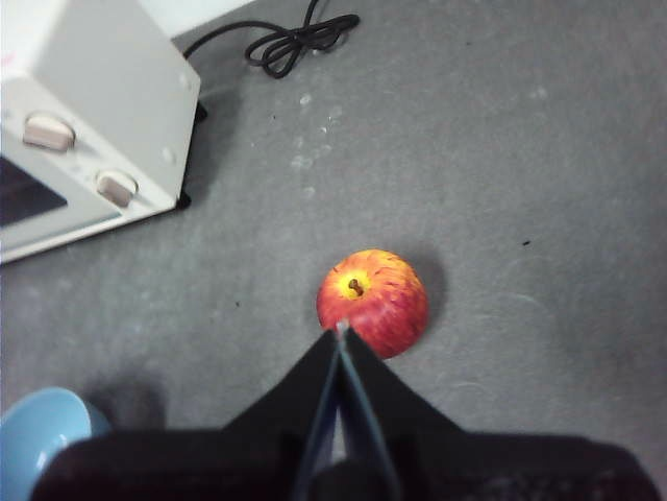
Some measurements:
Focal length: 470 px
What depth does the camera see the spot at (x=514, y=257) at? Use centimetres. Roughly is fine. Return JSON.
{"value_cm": 35}
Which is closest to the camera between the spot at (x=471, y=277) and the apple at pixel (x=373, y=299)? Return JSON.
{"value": "apple at pixel (x=373, y=299)"}
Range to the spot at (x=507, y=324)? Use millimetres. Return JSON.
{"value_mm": 323}
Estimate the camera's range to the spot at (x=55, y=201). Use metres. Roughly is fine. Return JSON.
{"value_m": 0.47}
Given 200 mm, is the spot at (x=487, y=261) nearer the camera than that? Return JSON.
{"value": false}
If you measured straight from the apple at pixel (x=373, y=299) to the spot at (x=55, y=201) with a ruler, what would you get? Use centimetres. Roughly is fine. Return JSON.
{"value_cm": 36}
